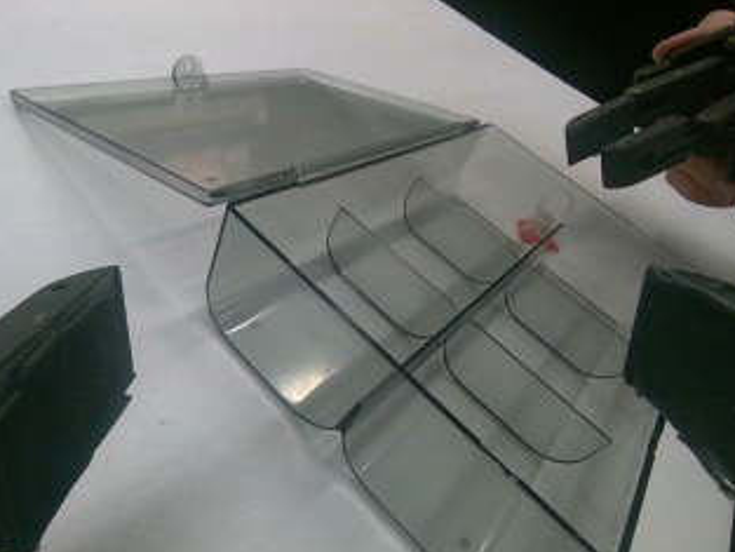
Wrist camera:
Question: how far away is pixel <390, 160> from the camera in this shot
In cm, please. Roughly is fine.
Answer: Around 20 cm.

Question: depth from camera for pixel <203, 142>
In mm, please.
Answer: About 224 mm.

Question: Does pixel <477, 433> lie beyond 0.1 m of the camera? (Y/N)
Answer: Y

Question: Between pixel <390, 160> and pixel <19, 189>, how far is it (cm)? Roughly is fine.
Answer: Estimated: 13 cm.

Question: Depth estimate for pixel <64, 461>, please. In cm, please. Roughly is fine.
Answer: About 7 cm.

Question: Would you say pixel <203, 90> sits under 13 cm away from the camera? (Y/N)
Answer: N

